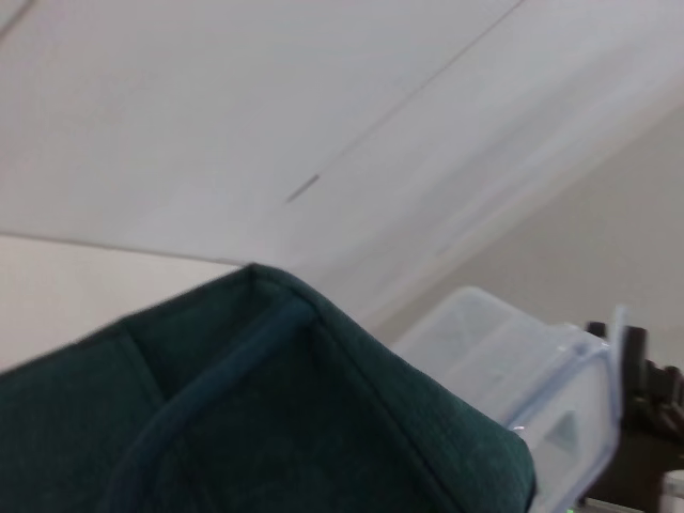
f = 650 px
The camera's distance to point (661, 159) comes out to 60.2 inches.
The camera's distance to point (404, 79) comes out to 23.0 inches.
The camera's distance to point (158, 160) comes out to 18.8 inches.
The camera's distance to point (406, 145) comes out to 28.3 inches.
The camera's distance to point (678, 281) comes out to 59.1 inches.
The camera's distance to point (564, 34) comes out to 27.9 inches.
The camera sees point (265, 142) at a depth of 21.3 inches.
The vector from point (678, 281) to point (406, 145) has a length of 42.0 inches.
